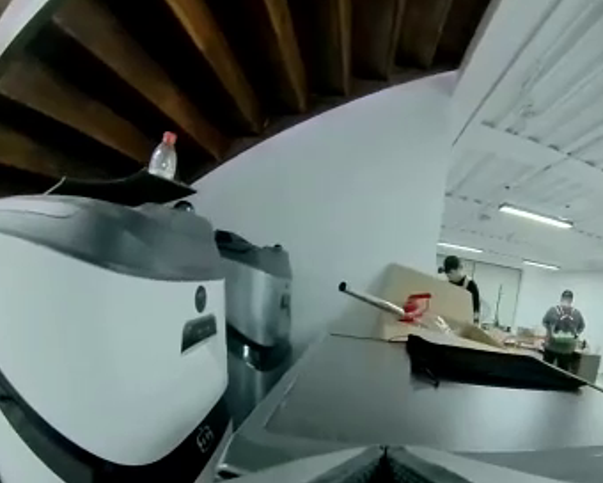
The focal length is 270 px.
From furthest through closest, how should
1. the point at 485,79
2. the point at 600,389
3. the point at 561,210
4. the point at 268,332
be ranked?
the point at 561,210 → the point at 485,79 → the point at 268,332 → the point at 600,389

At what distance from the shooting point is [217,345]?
0.612 m

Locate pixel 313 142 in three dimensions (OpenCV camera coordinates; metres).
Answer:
(0.052, -0.574, 1.612)

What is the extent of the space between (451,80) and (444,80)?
0.173 feet

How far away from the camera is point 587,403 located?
20.4cm

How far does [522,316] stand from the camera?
12.568ft

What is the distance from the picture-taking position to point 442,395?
0.280 meters

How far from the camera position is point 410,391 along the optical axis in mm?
294

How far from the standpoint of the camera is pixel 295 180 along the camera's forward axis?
160.8cm

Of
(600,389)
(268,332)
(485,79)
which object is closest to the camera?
(600,389)

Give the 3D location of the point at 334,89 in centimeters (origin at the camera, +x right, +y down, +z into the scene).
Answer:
(14.8, -87.8, 153.4)

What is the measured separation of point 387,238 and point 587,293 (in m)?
5.237

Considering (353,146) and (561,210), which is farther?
(561,210)

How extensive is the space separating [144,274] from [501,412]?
20.83 inches

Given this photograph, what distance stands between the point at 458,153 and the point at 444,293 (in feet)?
6.106

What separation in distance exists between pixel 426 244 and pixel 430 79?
1.086 meters

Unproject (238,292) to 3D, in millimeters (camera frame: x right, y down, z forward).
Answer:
(-244, 185, 1043)

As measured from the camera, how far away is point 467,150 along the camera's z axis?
2318 millimetres

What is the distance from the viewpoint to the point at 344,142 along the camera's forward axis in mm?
1589

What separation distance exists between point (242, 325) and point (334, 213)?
2.730 feet

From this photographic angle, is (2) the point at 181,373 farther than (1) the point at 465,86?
No

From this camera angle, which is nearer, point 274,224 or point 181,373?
point 181,373

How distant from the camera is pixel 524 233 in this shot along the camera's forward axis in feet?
11.740
